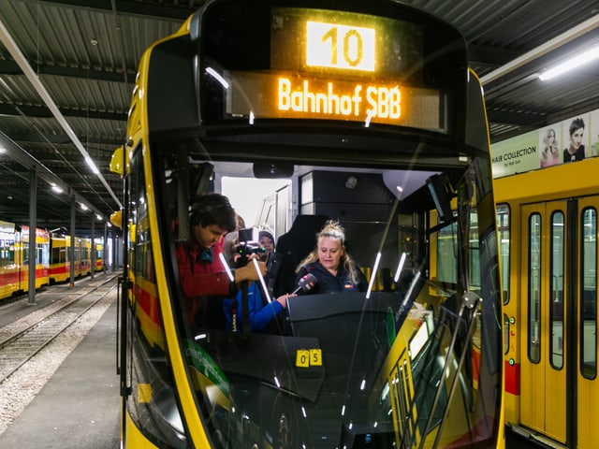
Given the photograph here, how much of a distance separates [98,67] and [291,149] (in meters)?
7.49

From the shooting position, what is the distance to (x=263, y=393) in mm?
2412

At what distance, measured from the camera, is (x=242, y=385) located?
7.86 ft

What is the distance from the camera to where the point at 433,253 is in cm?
321

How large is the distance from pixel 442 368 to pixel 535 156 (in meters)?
2.84

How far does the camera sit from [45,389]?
680 cm

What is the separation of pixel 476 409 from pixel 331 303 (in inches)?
36.4

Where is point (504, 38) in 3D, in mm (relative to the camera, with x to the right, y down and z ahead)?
(3031, -2741, 7242)

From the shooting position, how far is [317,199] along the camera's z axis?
10.0 feet

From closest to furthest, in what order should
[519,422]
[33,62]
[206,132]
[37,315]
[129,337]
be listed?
[206,132], [129,337], [519,422], [33,62], [37,315]

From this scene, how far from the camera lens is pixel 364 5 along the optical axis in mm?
2318

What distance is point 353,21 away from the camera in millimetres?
2312

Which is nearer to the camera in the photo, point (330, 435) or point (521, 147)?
point (330, 435)

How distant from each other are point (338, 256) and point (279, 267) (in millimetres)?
387

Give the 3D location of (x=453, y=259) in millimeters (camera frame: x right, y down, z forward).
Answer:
(862, 197, 2750)

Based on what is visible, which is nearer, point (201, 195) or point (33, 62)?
point (201, 195)

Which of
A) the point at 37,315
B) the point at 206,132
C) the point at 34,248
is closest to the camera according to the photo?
the point at 206,132

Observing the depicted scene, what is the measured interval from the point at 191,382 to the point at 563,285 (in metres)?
3.23

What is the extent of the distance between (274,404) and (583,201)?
2943 mm

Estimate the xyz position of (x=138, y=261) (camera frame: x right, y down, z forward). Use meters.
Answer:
(-0.80, 0.18, 2.43)

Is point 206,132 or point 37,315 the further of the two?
point 37,315

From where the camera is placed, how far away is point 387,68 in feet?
7.76

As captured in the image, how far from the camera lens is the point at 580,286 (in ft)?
12.6
